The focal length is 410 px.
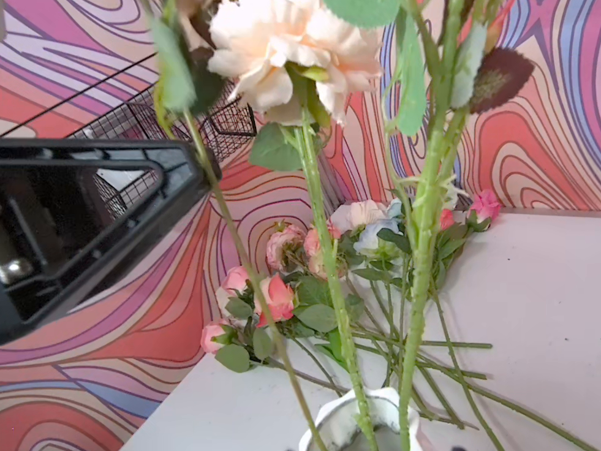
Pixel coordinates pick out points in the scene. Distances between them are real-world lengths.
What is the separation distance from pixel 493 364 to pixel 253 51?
440mm

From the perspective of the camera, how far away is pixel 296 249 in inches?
32.30

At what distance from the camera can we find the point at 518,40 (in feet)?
1.784

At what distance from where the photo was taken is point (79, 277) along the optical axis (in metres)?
0.167

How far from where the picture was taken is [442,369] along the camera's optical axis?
47.2 centimetres

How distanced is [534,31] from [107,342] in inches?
31.13

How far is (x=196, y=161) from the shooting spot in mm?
173

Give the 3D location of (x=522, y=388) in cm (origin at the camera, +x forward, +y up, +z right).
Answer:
(41.9, -17.1, 24.8)

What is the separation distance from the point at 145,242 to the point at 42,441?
0.664 m

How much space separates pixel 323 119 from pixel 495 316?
0.432 metres

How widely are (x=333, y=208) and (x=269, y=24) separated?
840 millimetres

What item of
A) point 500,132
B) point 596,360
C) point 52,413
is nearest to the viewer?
point 596,360

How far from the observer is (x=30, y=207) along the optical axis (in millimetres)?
170

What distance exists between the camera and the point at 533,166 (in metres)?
0.623

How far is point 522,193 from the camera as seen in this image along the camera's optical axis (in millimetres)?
660

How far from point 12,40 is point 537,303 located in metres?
0.780

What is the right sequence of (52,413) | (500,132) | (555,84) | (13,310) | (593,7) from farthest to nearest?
(52,413)
(500,132)
(555,84)
(593,7)
(13,310)

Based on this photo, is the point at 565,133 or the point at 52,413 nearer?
the point at 565,133

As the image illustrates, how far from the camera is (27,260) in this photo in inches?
6.63

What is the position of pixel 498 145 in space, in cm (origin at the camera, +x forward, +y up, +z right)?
(64.8, 12.5, 33.3)

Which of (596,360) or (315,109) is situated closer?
(315,109)

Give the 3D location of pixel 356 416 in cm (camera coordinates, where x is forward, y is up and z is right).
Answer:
(23.2, -10.3, 3.4)

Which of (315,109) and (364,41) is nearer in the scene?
(364,41)
